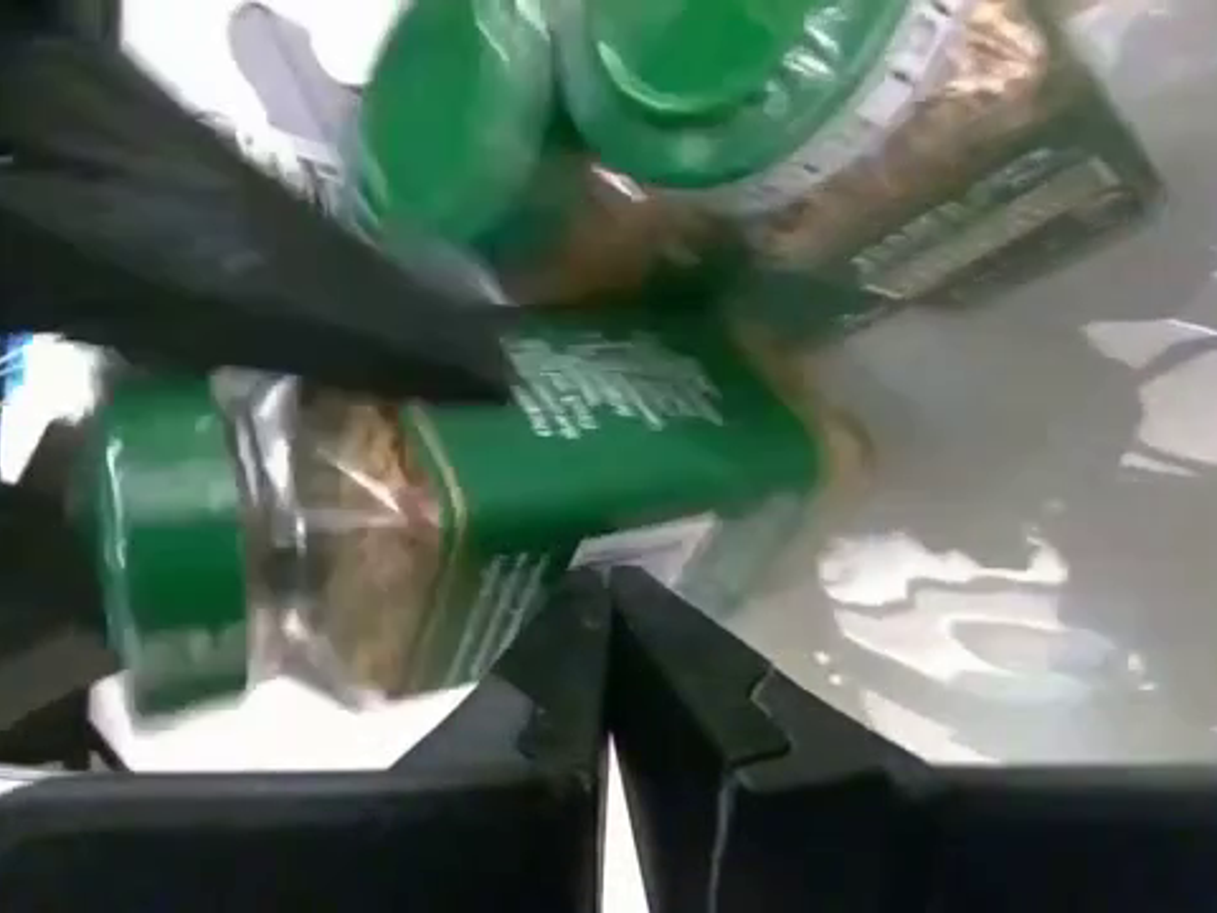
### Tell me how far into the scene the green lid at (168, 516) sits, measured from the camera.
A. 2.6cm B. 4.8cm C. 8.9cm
C

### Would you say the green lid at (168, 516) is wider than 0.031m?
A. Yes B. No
B

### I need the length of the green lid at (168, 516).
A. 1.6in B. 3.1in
A

